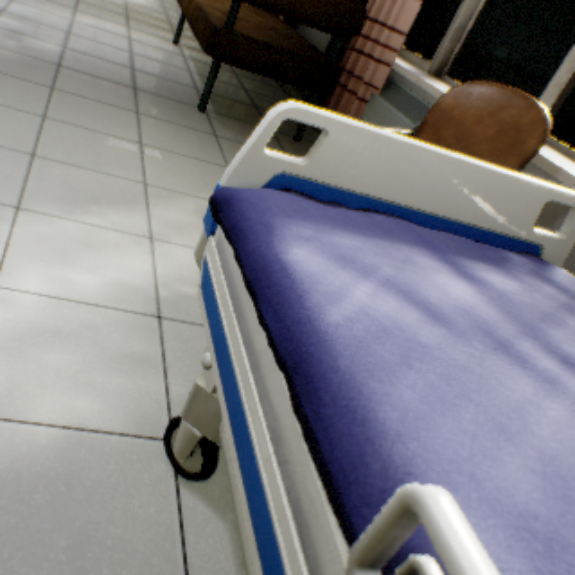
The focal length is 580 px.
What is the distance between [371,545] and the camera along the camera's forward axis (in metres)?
0.57

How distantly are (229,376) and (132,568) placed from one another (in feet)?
1.45

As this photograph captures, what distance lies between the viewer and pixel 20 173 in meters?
2.18

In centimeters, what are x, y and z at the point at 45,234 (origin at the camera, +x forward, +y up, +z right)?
(190, 18, -84)

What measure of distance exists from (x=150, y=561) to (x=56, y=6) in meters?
5.23

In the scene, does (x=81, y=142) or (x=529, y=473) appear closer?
(x=529, y=473)

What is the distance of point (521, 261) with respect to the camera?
1.58 m

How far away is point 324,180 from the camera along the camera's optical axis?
4.63 feet

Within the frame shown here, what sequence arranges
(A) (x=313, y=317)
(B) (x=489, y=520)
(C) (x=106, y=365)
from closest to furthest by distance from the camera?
1. (B) (x=489, y=520)
2. (A) (x=313, y=317)
3. (C) (x=106, y=365)

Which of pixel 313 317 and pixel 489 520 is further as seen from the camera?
pixel 313 317

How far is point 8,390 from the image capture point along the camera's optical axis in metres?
1.29

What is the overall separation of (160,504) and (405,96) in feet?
9.76

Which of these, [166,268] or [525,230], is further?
[166,268]

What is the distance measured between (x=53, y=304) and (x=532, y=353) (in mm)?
1240

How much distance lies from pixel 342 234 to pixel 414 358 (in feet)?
1.34

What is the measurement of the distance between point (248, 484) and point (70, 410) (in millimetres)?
662

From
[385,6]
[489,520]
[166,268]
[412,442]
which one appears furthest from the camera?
[385,6]

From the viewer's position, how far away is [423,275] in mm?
1212

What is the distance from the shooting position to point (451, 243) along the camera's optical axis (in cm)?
147

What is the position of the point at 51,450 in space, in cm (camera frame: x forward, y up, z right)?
(122, -36, -53)

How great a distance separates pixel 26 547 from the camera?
40.2 inches

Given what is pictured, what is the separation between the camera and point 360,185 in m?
1.45

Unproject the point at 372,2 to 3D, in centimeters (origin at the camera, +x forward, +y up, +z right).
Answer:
(389, 186, 53)
